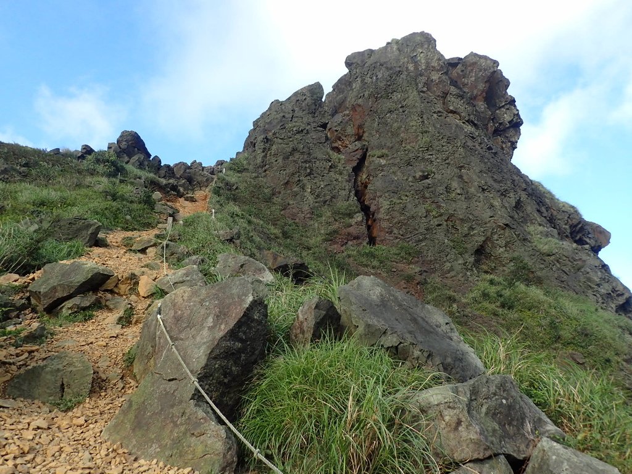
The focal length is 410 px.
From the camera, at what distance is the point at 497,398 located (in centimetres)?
348

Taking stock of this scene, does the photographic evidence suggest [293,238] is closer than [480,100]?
Yes

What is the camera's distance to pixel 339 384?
3.35 meters

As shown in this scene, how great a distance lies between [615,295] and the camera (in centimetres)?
1661

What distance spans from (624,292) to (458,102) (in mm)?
10874

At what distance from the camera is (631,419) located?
3529 millimetres

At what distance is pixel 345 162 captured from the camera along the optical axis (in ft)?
62.5

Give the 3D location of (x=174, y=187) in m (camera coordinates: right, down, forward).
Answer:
(-5.98, -2.10, 17.23)

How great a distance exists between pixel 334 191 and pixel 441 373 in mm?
14340

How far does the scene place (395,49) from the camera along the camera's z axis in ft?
68.6

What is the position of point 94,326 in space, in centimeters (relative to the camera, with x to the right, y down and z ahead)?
(-277, 112, 511)

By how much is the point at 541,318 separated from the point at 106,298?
41.0 ft

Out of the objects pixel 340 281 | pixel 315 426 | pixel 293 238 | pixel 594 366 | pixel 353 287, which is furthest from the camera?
pixel 293 238

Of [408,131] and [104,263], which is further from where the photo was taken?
[408,131]

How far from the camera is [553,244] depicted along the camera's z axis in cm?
1631

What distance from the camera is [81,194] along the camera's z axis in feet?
39.0

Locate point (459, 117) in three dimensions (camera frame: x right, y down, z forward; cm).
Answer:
(673, -560, 1912)

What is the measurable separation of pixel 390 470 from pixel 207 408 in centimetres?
149

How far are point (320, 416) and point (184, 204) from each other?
14.2 metres

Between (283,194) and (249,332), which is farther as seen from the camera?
(283,194)

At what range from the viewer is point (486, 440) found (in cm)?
310

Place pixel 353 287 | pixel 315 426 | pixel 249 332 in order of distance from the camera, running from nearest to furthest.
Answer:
pixel 315 426 → pixel 249 332 → pixel 353 287

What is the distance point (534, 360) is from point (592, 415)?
106cm
